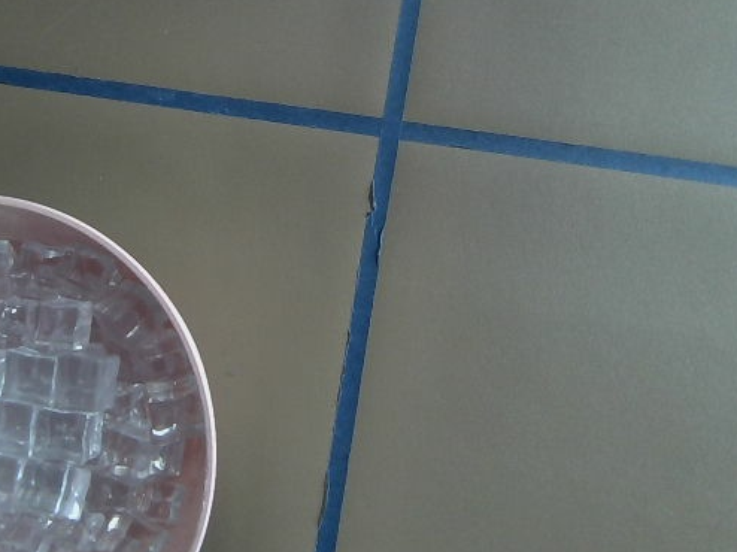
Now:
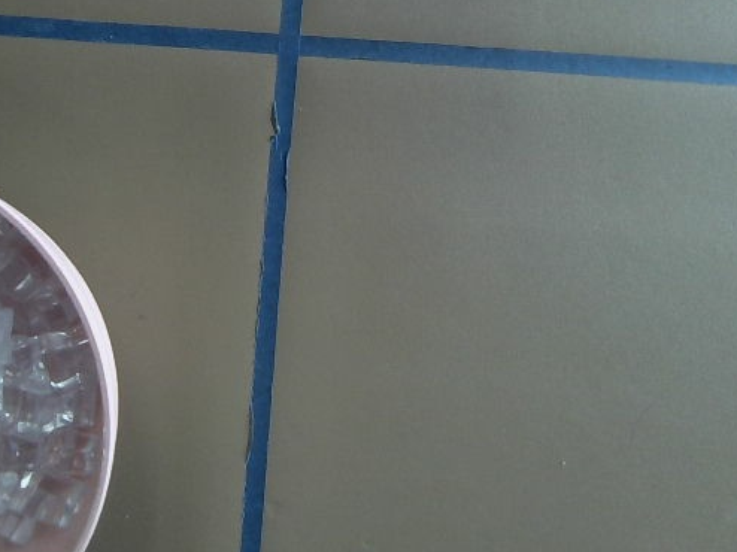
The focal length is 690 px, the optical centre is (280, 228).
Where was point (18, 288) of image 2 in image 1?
[127, 337]
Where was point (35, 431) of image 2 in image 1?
[131, 476]
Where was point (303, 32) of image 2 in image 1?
[405, 118]
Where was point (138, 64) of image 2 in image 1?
[248, 137]
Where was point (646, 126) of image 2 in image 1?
[736, 232]
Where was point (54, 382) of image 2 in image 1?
[155, 430]
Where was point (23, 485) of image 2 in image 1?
[110, 527]
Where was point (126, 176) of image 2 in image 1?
[227, 239]
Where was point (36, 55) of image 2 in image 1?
[156, 122]
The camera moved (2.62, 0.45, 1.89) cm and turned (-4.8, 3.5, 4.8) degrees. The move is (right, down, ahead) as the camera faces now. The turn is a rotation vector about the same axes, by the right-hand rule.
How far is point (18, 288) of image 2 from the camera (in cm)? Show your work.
Same point in image 1: (127, 337)
Lens distortion: small
Without the rotation = (127, 337) rotated by (4.8, -3.5, -4.8) degrees = (91, 294)
Parallax in x = 91 − 18 = 73 px
Pixels from centre = 91 − 280 = -189 px
Depth = (focal length × move right − pixels from centre × move ahead) ÷ parallax = (690 × 2.62 − (-189) × 1.89) ÷ 73 = (1807.8 − (-357.21)) ÷ 73 = 2165.01 ÷ 73 = 29.7 cm
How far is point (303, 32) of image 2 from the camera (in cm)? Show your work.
Same point in image 1: (405, 118)
Lens distortion: small
Without the rotation = (405, 118) rotated by (4.8, -3.5, -4.8) degrees = (352, 51)
Parallax in x = 352 − 303 = 49 px
Pixels from centre = 352 − 280 = 72 px
Depth = (focal length × move right − pixels from centre × move ahead) ÷ parallax = (690 × 2.62 − 72 × 1.89) ÷ 49 = (1807.8 − 136.08) ÷ 49 = 1671.72 ÷ 49 = 34.1 cm
